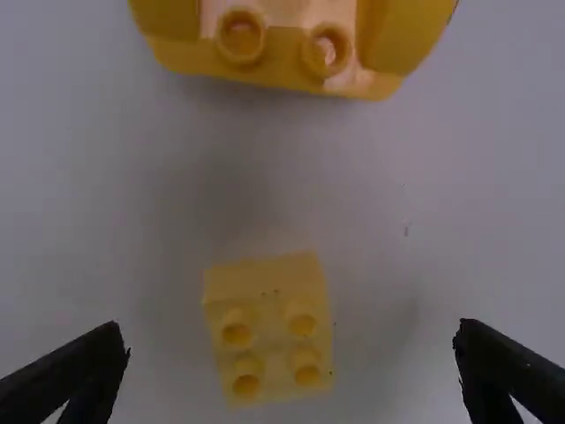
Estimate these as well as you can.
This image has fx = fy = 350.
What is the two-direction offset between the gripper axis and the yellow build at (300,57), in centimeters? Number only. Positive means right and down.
(0.2, -7.1)

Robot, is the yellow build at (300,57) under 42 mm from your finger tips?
No.

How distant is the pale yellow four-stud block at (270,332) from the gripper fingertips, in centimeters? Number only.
1.0

